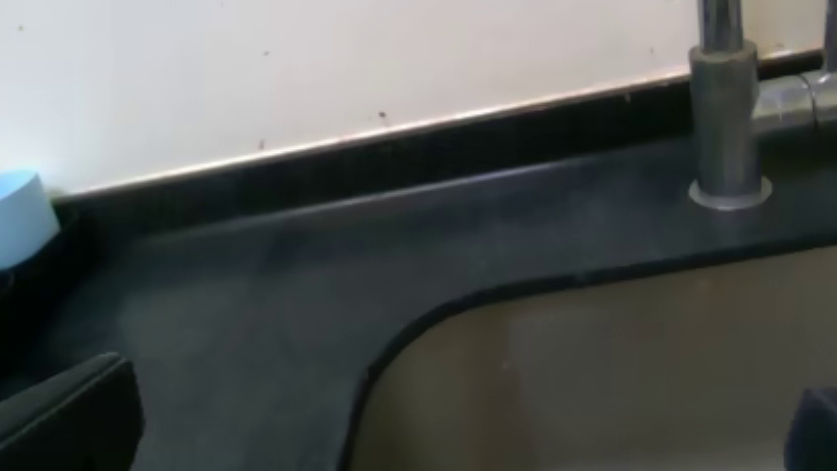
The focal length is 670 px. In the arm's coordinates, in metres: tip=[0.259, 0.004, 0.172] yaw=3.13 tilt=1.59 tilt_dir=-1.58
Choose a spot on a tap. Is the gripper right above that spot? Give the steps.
Tap: at (713, 3)
Where the gripper would land: below the image
Error right in the image ~ 0.121 m
Error up in the image ~ 0.292 m
Image right, in the arm's axes = (cos(yaw), sin(yaw)) = (cos(3.13), sin(3.13)) = (-1.000, 0.012)
Image up, in the arm's axes = (-sin(yaw), cos(yaw)) = (-0.012, -1.000)
Move = error right * image right + error up * image up = 0.121 * (-1.000, 0.012) + 0.292 * (-0.012, -1.000) = (-0.125, -0.291) m
Goal = tip + move = (0.259, 0.004) + (-0.125, -0.291) = (0.134, -0.287) m
Distance to move = sqrt((-0.125)**2 + (-0.291)**2) = 0.317 m
Lined up (within 0.02 m)? 0.317 >= 0.02, so no
